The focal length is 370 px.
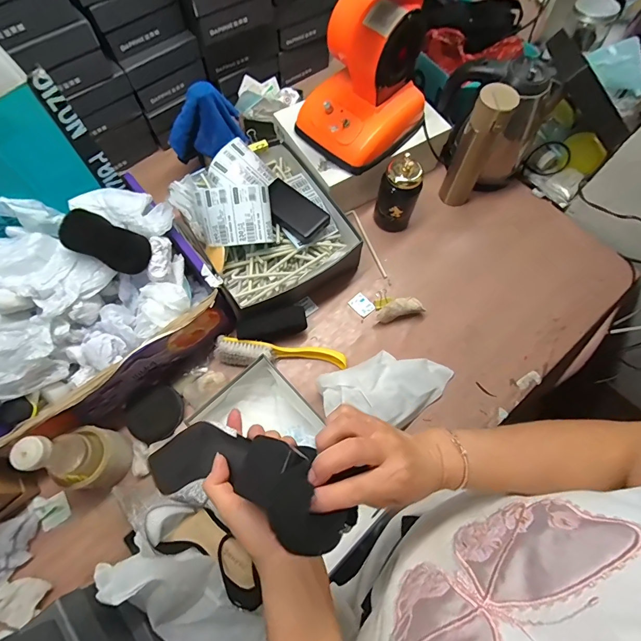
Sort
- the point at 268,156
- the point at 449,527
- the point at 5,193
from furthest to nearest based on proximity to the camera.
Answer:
1. the point at 268,156
2. the point at 5,193
3. the point at 449,527

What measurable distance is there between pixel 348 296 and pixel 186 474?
0.46 metres

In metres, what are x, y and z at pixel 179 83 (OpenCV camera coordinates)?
(-0.300, -0.505, 0.794)

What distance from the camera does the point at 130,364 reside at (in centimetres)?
55.4

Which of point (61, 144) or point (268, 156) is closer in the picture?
point (61, 144)

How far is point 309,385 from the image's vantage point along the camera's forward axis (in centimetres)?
68.5

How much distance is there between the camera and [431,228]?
805 millimetres

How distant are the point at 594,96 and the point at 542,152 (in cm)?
12.9

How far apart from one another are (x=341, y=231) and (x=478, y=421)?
0.43 metres

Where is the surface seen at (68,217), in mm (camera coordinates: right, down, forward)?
(-369, -150, 544)

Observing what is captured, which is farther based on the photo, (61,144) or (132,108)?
(132,108)

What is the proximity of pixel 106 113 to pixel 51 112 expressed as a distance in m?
0.27

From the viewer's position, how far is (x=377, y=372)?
2.041ft

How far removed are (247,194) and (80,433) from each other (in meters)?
0.46

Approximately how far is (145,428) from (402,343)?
47.8 centimetres

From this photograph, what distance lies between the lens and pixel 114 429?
0.63 meters

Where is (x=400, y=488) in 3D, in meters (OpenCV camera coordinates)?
(0.063, 0.131, 0.290)

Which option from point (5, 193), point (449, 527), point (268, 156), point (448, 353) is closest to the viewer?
point (449, 527)

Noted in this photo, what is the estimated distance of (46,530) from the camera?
0.58 meters

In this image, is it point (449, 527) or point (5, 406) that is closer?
point (449, 527)

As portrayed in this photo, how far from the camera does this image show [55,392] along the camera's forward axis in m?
0.58

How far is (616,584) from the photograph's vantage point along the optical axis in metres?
0.20

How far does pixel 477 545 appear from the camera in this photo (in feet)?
0.94
